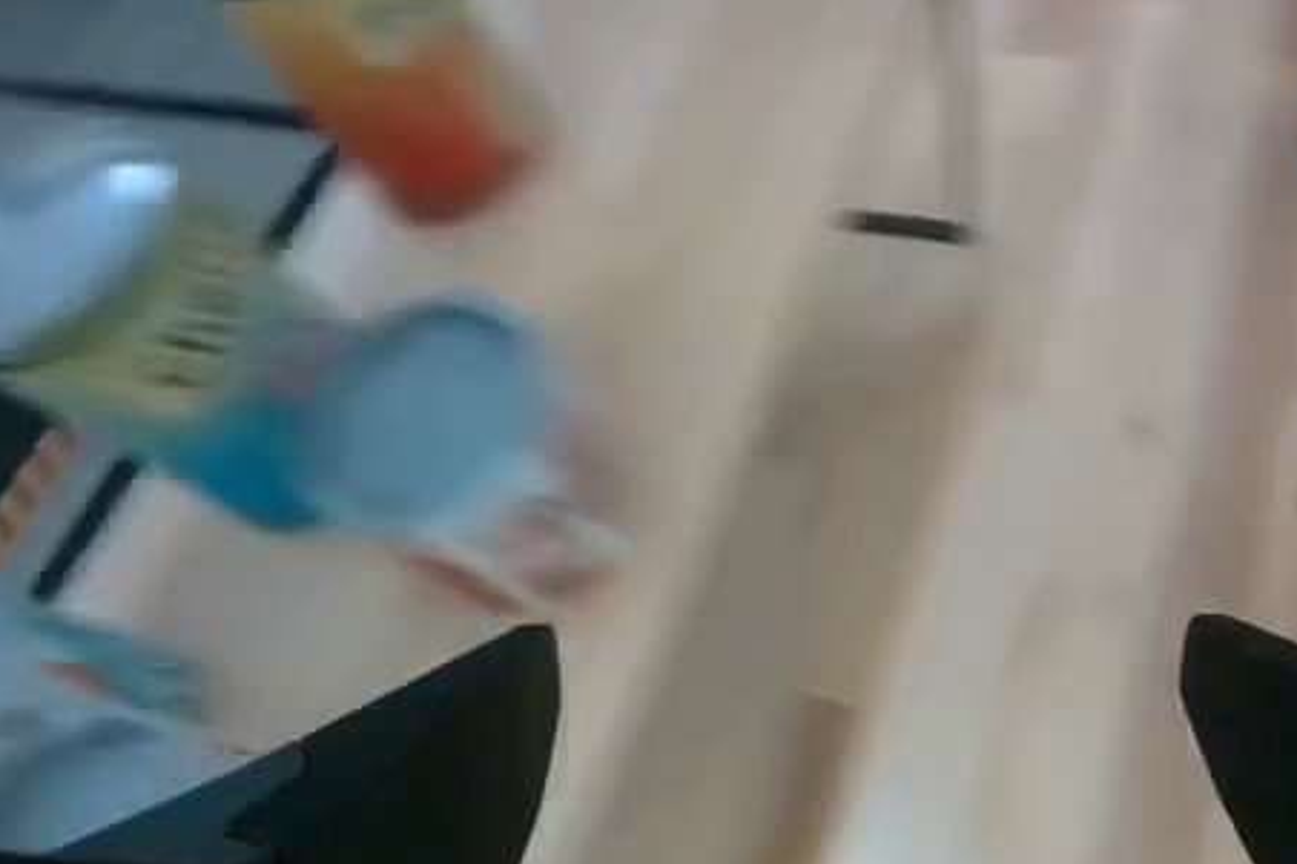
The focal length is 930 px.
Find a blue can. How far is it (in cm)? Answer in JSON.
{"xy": [90, 285], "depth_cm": 19.4}
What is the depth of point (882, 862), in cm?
34.3
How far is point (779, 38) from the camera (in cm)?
32.5
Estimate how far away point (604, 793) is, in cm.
22.5
